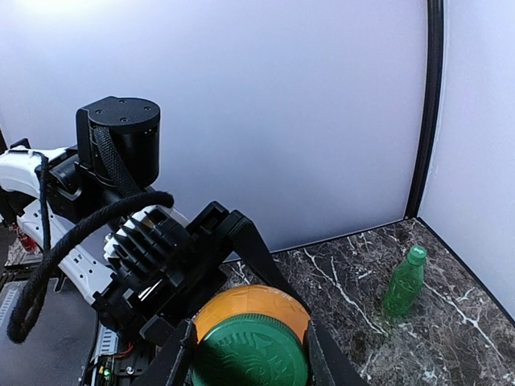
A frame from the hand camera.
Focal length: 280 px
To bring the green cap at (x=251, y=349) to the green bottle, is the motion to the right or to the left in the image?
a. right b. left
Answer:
a
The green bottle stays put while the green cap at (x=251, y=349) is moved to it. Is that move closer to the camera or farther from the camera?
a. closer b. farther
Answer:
b
